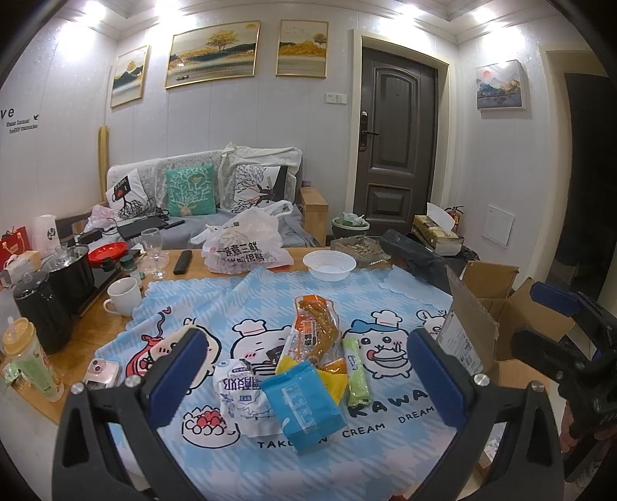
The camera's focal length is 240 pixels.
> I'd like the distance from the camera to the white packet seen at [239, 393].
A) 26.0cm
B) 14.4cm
A
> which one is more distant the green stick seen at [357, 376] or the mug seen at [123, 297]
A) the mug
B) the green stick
A
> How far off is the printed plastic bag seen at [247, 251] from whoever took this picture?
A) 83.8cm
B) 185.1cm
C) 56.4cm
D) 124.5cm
C
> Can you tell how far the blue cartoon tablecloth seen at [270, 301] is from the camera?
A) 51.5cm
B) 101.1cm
A
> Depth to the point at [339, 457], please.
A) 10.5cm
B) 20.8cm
B
